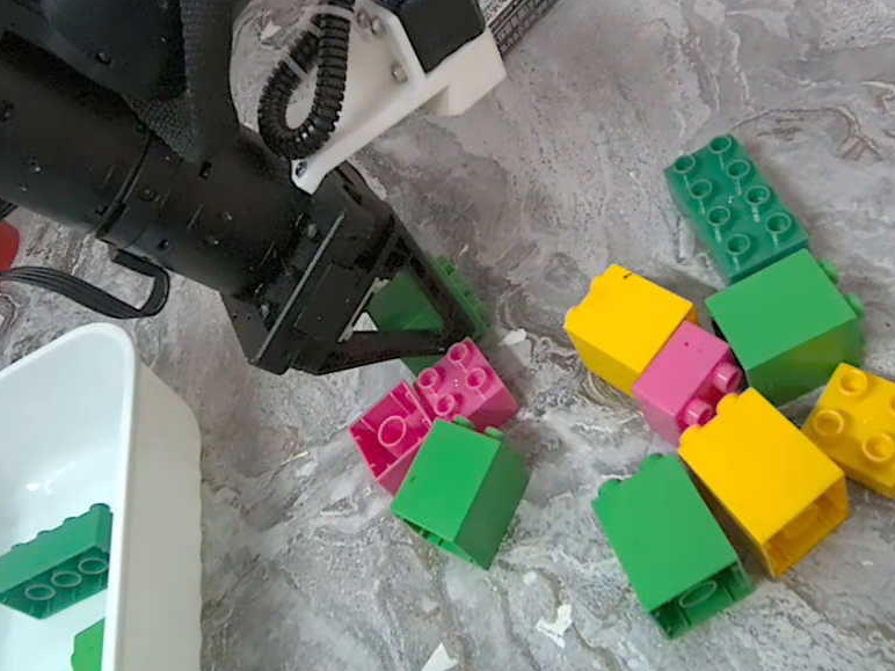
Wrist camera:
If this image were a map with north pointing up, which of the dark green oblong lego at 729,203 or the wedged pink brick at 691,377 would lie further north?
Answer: The dark green oblong lego.
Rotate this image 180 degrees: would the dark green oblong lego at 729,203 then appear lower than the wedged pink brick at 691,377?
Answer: Yes.
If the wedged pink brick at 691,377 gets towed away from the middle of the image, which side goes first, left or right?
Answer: Right.
